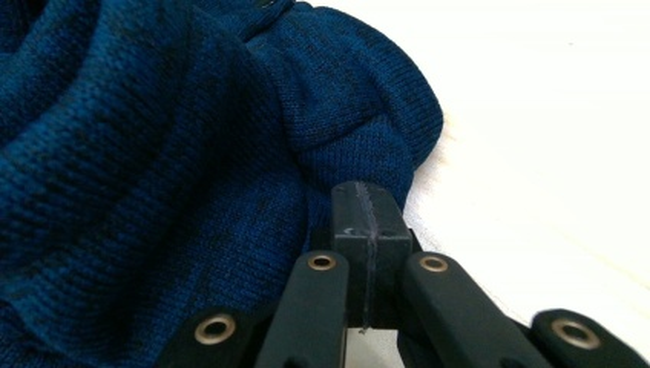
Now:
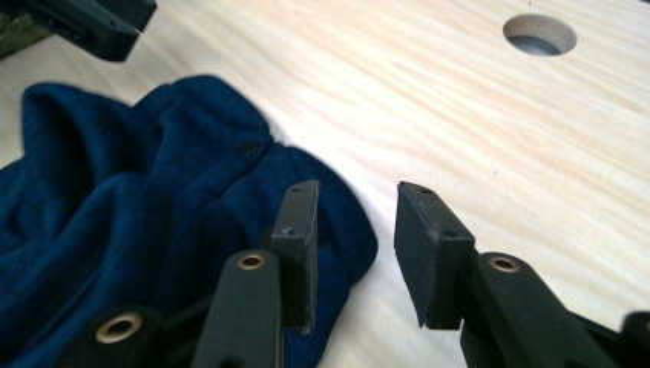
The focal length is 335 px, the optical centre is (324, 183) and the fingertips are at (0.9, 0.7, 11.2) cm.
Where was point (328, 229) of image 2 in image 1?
[381, 98]
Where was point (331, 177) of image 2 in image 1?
[376, 35]
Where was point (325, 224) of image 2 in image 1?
[377, 93]
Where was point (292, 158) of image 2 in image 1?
[323, 18]
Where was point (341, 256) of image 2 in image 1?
[401, 129]
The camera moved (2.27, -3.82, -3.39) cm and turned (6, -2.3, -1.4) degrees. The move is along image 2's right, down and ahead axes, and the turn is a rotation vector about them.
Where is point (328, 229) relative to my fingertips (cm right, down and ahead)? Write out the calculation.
In image 1: (381, 98)
Lens distortion: small
Without the rotation = (381, 98) rotated by (-6, 2.3, 1.4) degrees = (395, 136)
Disparity in y = 136 - 229 = -93 px
Pixels from centre = 136 - 183 = -47 px
Depth = (focal length * move down - pixels from centre * move ahead) / disparity = (335 * (-3.82) - (-47) * (-3.39)) / (-93) = (-1279.7 - 159.33) / (-93) = -1439.03 / (-93) = 15.5 cm
Right of the camera = (x - centre x) * depth / focal length = (328 - 324) * 15.5 / 335 = 0.2 cm
Down from the camera = (y - centre y) * depth / focal length = (229 - 183) * 15.5 / 335 = 2.1 cm
Offset = (right, down, depth) - fingertips = (0.2, 2.1, 15.5) - (0.9, 0.7, 11.2) = (-0.7, 1.4, 4.3) cm
Between the fingers? no
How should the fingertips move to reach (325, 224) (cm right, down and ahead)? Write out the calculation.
In image 1: (377, 93)
Lens distortion: small
Without the rotation = (377, 93) rotated by (-6, 2.3, 1.4) degrees = (391, 131)
Disparity in y = 131 - 224 = -93 px
Pixels from centre = 131 - 183 = -52 px
Depth = (focal length * move down - pixels from centre * move ahead) / disparity = (335 * (-3.82) - (-52) * (-3.39)) / (-93) = (-1279.7 - 176.28) / (-93) = -1455.98 / (-93) = 15.7 cm
Right of the camera = (x - centre x) * depth / focal length = (325 - 324) * 15.7 / 335 = 0.0 cm
Down from the camera = (y - centre y) * depth / focal length = (224 - 183) * 15.7 / 335 = 1.9 cm
Offset = (right, down, depth) - fingertips = (0.0, 1.9, 15.7) - (0.9, 0.7, 11.2) = (-0.9, 1.2, 4.5) cm
Between the fingers? no
